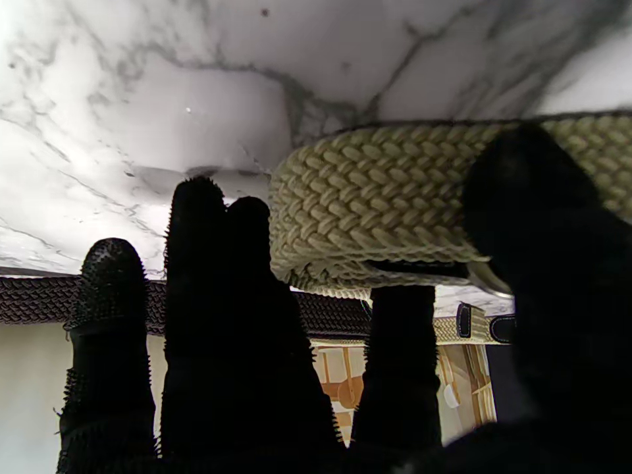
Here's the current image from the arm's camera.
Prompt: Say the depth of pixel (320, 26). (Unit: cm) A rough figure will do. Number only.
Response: 7

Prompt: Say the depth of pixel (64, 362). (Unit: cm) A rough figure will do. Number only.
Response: 46

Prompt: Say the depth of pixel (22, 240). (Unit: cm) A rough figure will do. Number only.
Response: 16

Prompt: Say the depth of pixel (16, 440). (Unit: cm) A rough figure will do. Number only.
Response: 40

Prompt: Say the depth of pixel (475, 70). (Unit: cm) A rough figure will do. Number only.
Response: 8

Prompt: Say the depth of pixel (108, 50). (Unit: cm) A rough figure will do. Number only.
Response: 7

